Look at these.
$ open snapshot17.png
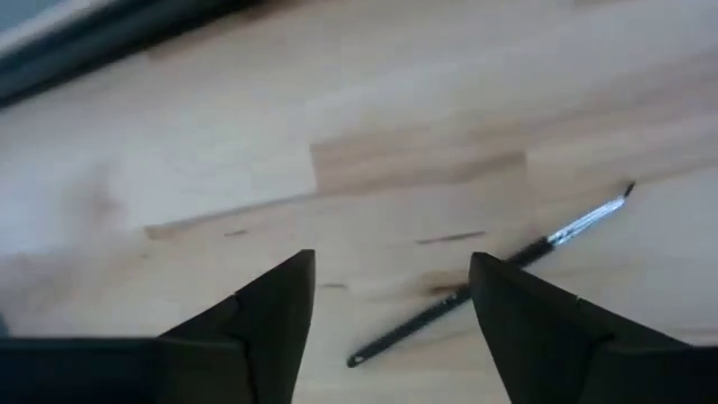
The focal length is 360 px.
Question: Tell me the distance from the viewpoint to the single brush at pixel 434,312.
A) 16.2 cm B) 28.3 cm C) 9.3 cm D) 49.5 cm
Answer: A) 16.2 cm

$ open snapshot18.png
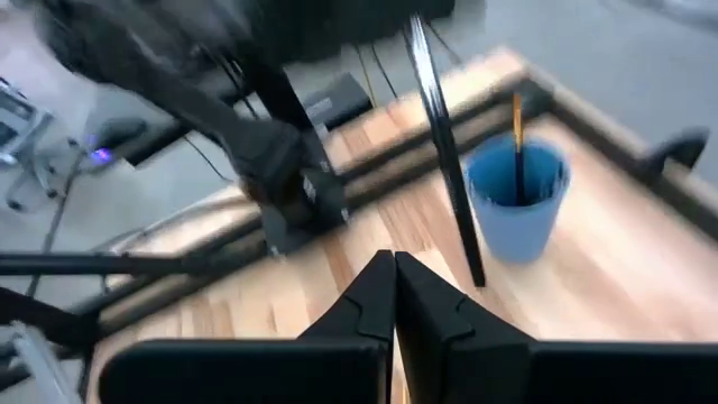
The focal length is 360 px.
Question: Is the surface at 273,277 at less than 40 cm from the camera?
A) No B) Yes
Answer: A) No

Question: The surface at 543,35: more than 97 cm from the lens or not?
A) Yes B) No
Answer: A) Yes

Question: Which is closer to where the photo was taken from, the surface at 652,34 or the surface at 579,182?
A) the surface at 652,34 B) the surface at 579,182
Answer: B) the surface at 579,182

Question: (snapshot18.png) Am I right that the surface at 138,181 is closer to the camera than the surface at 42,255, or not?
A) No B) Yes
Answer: A) No

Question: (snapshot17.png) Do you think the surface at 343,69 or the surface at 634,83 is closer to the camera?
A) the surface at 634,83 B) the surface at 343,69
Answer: A) the surface at 634,83

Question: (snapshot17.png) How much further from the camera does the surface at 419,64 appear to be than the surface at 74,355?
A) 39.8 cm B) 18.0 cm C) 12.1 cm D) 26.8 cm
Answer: C) 12.1 cm

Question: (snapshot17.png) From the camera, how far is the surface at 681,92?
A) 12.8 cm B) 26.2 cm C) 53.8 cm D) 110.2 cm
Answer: A) 12.8 cm

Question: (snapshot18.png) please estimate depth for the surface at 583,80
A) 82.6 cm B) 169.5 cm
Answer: B) 169.5 cm

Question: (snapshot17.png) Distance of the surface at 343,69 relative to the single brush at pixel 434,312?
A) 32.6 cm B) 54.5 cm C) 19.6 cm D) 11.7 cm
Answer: D) 11.7 cm

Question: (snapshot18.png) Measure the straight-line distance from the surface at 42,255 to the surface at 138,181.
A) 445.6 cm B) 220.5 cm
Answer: B) 220.5 cm

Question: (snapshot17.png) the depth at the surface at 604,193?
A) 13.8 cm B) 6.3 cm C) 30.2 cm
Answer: A) 13.8 cm

